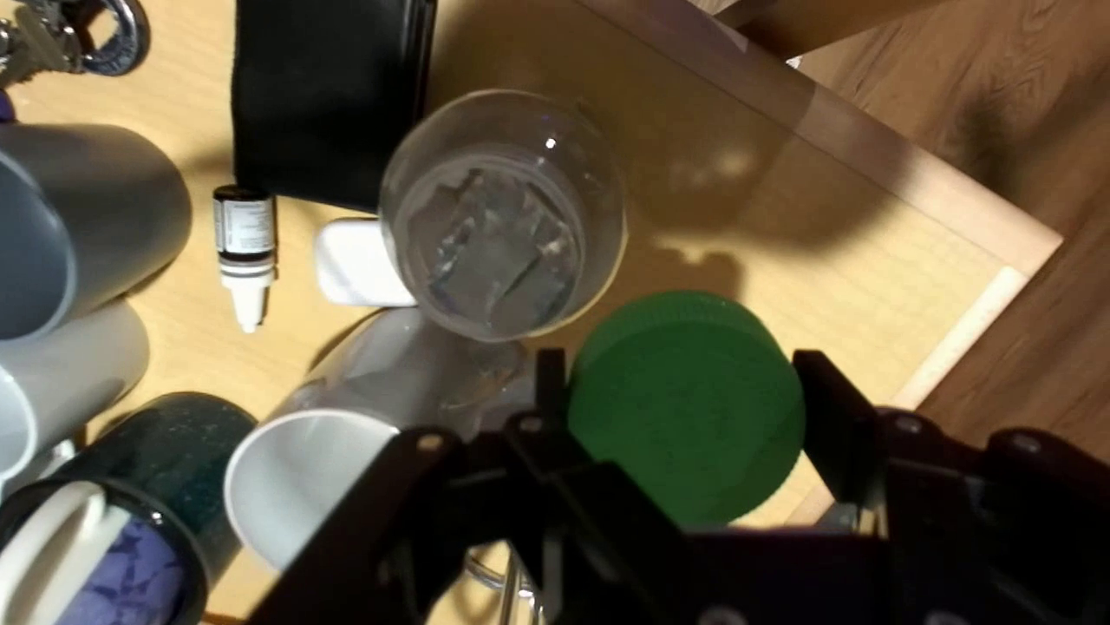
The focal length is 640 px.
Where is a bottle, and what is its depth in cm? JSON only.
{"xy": [240, 205], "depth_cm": 30.4}
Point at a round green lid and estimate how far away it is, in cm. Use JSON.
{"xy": [688, 406], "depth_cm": 15.4}
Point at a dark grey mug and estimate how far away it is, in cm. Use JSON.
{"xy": [94, 196], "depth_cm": 26.4}
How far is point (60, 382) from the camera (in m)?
0.298
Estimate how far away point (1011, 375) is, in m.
1.210
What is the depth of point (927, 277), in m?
0.329
